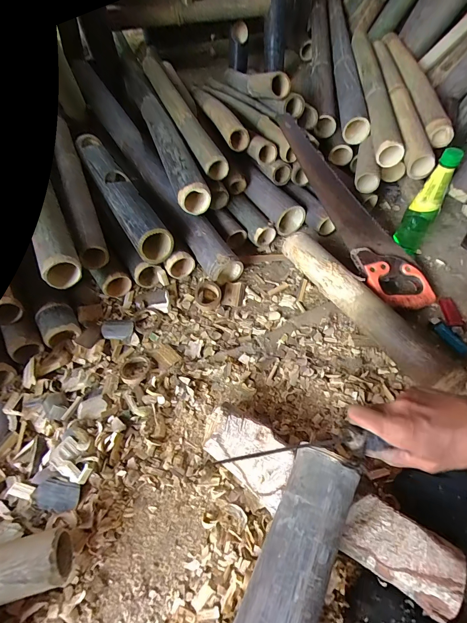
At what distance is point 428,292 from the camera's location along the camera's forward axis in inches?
23.47

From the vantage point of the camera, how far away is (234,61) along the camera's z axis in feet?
4.143

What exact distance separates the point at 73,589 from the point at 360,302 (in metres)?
0.572

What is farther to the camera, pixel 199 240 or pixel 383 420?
pixel 199 240

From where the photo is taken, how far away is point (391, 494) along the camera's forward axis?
0.419m

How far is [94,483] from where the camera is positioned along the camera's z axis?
43.6 cm

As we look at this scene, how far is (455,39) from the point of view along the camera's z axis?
3.076ft

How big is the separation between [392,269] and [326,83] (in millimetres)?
609

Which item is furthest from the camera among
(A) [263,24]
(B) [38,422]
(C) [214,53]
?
(C) [214,53]

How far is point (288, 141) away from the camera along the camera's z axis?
2.254ft

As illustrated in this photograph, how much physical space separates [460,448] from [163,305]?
502 mm

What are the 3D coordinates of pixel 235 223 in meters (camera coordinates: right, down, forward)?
(0.005, -0.200, 0.705)

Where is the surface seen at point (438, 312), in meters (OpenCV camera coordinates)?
(0.388, 0.001, 0.591)

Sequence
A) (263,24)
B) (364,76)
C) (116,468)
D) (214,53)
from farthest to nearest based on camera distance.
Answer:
(214,53)
(263,24)
(364,76)
(116,468)

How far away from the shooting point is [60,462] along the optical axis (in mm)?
444

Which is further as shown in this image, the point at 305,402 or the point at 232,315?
the point at 232,315

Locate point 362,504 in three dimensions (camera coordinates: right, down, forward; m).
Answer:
(0.158, 0.237, 0.381)

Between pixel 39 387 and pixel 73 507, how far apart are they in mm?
210

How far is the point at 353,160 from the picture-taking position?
0.817 meters

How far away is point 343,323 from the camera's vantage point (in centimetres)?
59.3

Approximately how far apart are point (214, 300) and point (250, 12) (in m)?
1.108

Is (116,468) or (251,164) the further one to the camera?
(251,164)

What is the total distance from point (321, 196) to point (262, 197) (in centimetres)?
13.3
